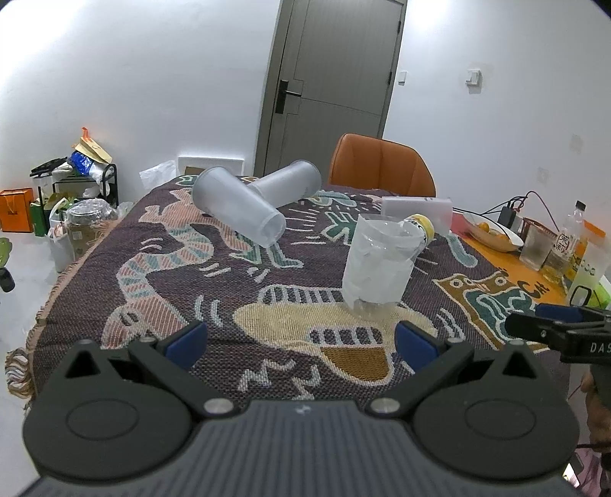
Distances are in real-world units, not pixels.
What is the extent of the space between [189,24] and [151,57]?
0.325m

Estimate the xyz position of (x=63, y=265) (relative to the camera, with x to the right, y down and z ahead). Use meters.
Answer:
(-1.348, 0.062, 1.180)

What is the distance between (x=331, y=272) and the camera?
0.372 metres

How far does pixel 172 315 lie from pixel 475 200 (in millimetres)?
1291

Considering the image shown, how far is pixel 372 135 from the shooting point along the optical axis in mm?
1900

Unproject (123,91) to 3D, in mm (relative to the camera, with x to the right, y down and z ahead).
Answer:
(-1179, -1075, 1358)

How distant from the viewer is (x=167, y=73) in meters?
1.389

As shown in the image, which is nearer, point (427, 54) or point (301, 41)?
point (427, 54)

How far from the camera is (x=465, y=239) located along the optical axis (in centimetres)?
63.6

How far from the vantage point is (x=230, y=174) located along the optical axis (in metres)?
0.426

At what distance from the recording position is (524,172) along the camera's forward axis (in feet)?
2.705

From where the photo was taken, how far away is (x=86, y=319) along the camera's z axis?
0.688 ft

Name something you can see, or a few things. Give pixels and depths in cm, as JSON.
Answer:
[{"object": "bench", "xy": [115, 306], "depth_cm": 23.4}]

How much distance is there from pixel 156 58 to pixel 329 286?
1.883 meters

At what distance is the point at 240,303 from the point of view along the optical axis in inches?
11.10

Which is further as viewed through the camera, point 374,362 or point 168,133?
point 168,133

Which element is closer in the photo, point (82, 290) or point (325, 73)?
point (82, 290)

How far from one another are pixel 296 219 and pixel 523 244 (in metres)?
0.609
